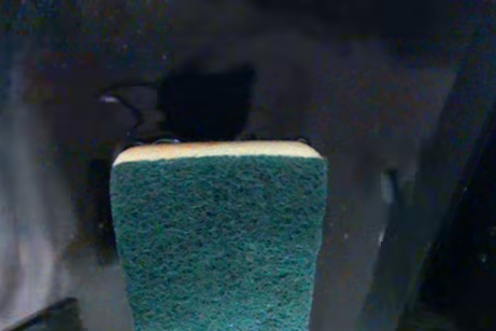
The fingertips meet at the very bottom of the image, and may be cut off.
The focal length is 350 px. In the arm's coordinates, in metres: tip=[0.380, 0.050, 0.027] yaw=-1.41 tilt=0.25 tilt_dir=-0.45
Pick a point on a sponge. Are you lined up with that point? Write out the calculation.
Sponge: pixel (216, 259)
Where the gripper would land: (241, 318)
Gap right in the picture ≈ -0.007 m
Gap up in the picture ≈ 0.019 m
Picture right, in the arm's axes = (cos(yaw), sin(yaw)) = (cos(-1.41), sin(-1.41)) = (0.160, -0.987)
Picture up, in the arm's axes = (-sin(yaw), cos(yaw)) = (0.987, 0.160)
Move = gap right × picture right + gap up × picture up = -0.007 × (0.160, -0.987) + 0.019 × (0.987, 0.160) = (0.018, 0.010) m
Goal = tip + move = (0.380, 0.050) + (0.018, 0.010) = (0.398, 0.060) m
Distance to move = √(0.018² + 0.010²) = 0.021 m
Lined up (within 0.02 m)? 0.021 ≥ 0.02, so no
